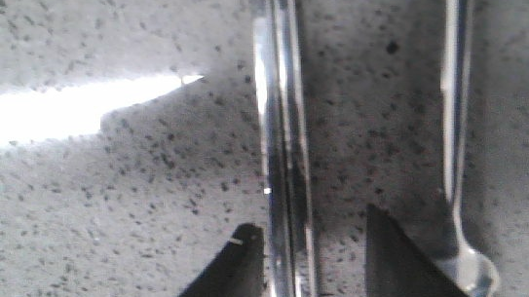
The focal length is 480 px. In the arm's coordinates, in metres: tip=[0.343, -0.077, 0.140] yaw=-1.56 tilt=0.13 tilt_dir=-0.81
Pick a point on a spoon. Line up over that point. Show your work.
Spoon: pixel (469, 268)
Going straight down, the gripper lands at: (311, 212)
Error right in the picture ≈ 0.050 m
Error up in the picture ≈ -0.024 m
Picture right, in the arm's axes = (cos(yaw), sin(yaw)) = (cos(-1.56), sin(-1.56)) = (0.011, -1.000)
Picture up, in the arm's axes = (-sin(yaw), cos(yaw)) = (1.000, 0.011)
Move = error right × picture right + error up × picture up = 0.050 × (0.011, -1.000) + (-0.024) × (1.000, 0.011) = (-0.023, -0.050) m
New position = tip + move = (0.343, -0.077) + (-0.023, -0.050) = (0.320, -0.127) m
Length of the move = √((-0.023)² + (-0.050)²) = 0.055 m
Already lined up (within 0.02 m)? 0.055 ≥ 0.02, so no
